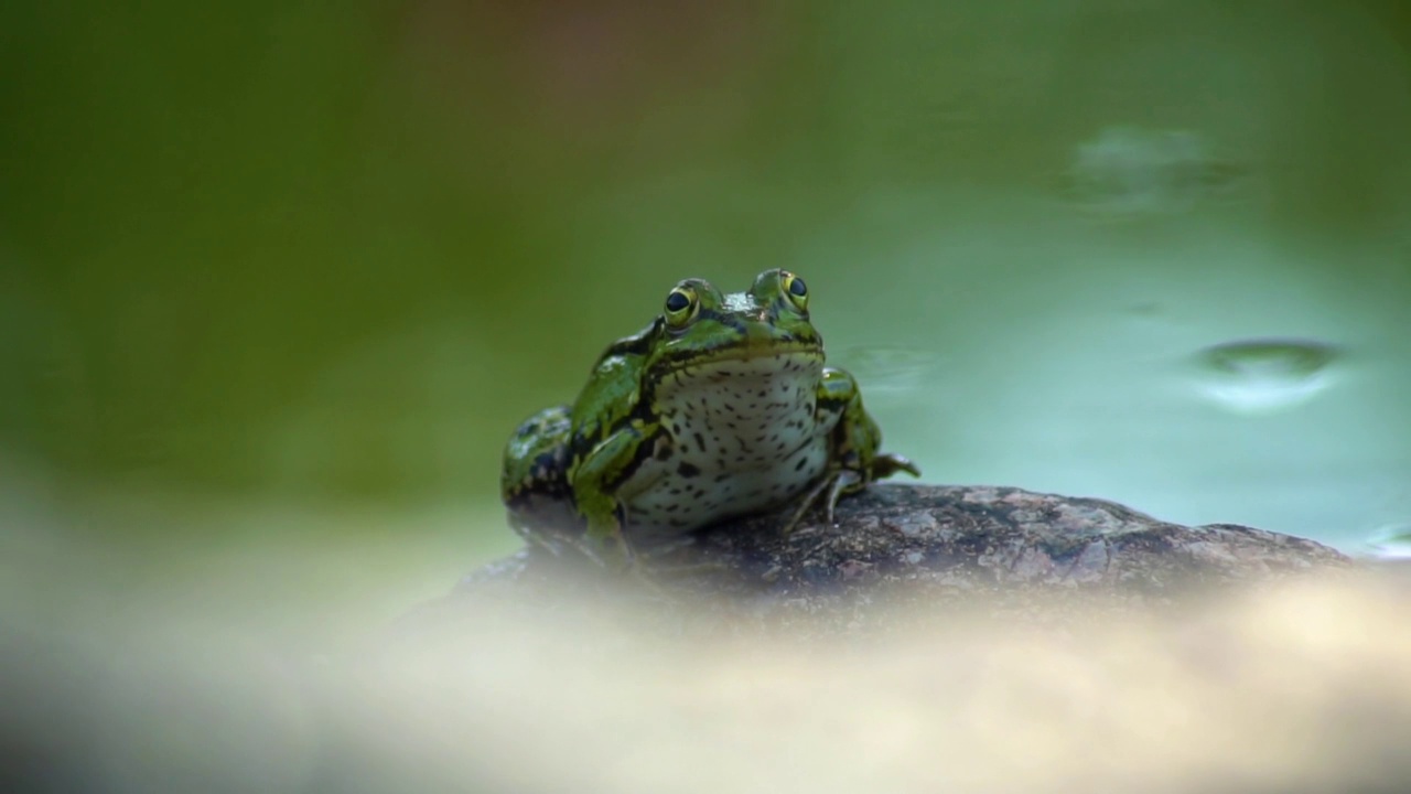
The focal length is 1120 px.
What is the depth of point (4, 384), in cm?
17.7
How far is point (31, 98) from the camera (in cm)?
18.1
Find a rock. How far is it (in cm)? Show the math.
Position in the image: (927, 561)
Opposite edges: (462, 582), (1350, 561)
Span in pixels = √((1350 - 462)² + (582 - 561)²) = 888 px
Physical span ≈ 13.4 cm
Depth = focal length × physical span / span in pixels = 1120 × 13.4 / 888 = 16.9 cm
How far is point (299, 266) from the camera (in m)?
0.209
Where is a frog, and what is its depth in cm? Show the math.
Position in the image: (696, 430)
Opposite edges: (504, 501), (846, 373)
Span in pixels = √((846 - 504)² + (501 - 373)²) = 365 px
Physical span ≈ 6.7 cm
Depth = focal length × physical span / span in pixels = 1120 × 6.7 / 365 = 20.6 cm
